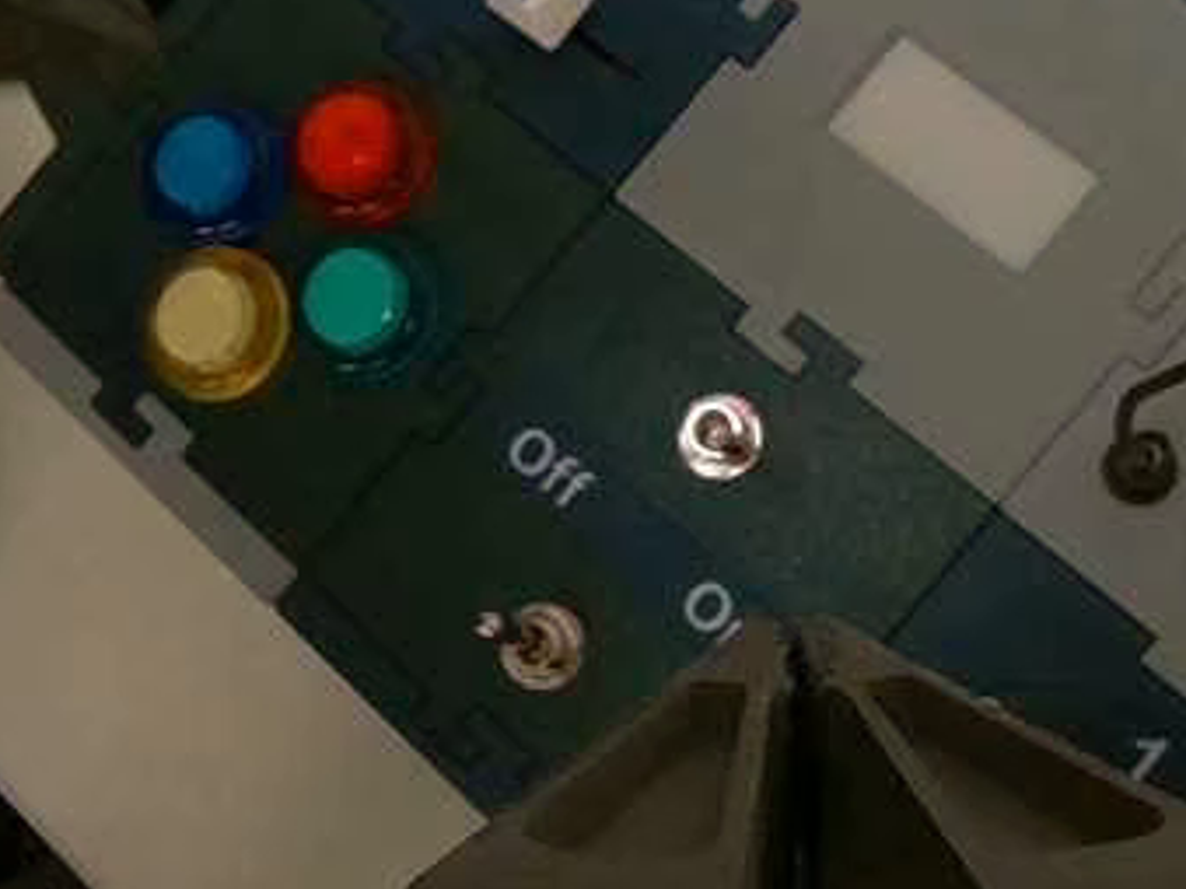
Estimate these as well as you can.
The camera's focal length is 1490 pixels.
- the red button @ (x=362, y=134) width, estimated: 2.7cm.
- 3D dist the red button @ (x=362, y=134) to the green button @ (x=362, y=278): 3.0cm.
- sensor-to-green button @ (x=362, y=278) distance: 30.2cm.
